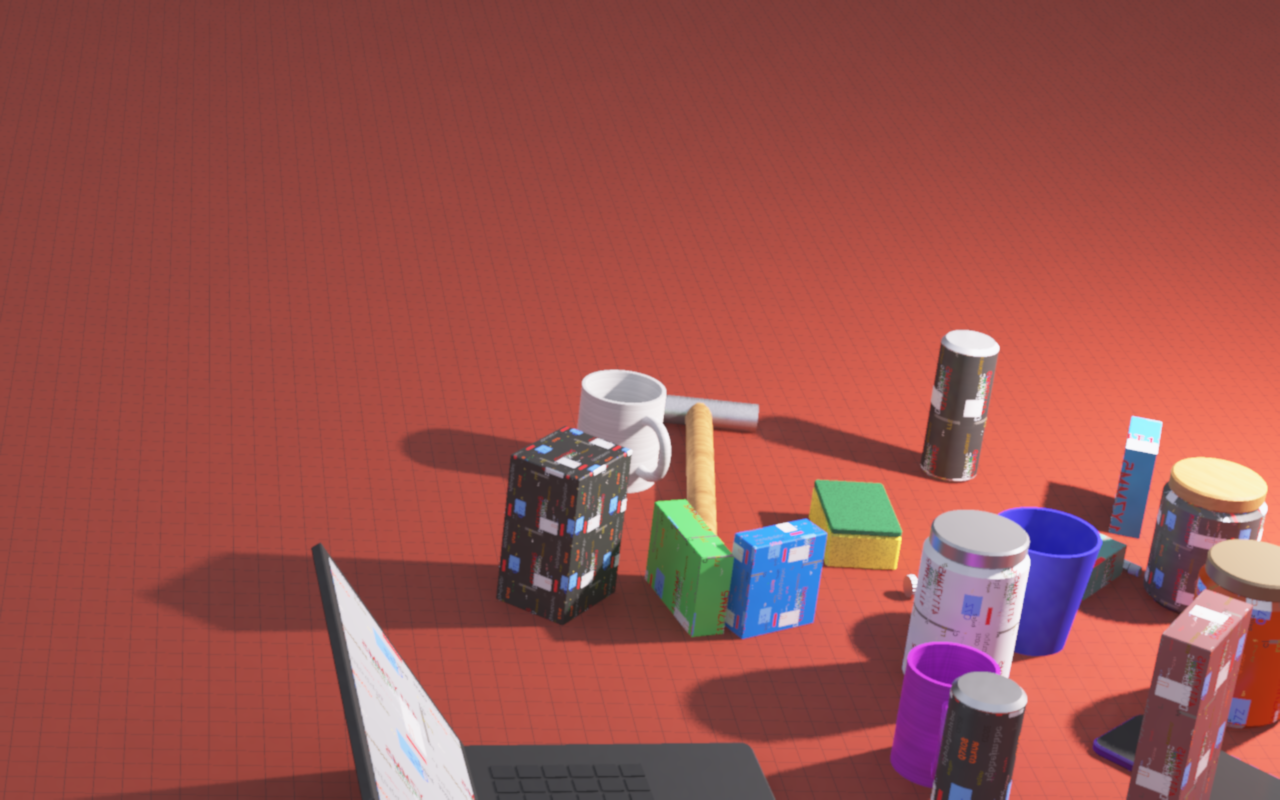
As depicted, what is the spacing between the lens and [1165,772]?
192.7cm

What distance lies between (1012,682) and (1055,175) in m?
1.587

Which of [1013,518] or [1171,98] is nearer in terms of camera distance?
[1013,518]

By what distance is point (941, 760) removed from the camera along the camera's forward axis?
1907 mm

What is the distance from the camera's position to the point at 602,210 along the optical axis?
10.142 ft

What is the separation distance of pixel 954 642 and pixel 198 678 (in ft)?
1.899

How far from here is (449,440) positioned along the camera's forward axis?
248.2cm

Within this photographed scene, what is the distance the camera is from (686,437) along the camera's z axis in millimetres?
2510

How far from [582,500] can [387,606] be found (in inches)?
7.17

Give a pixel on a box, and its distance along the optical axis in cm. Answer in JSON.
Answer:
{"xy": [775, 578], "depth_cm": 219.0}

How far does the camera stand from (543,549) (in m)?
2.171

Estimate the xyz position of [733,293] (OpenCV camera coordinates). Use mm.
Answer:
(99, -113, 2899)

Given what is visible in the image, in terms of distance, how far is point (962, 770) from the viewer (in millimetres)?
1891

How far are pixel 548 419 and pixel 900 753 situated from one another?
0.639 m

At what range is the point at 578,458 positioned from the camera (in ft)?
7.111

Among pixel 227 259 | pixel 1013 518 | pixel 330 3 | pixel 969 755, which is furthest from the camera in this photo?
pixel 330 3

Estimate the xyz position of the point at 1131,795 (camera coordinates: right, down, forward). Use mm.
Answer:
(351, 282, 1947)
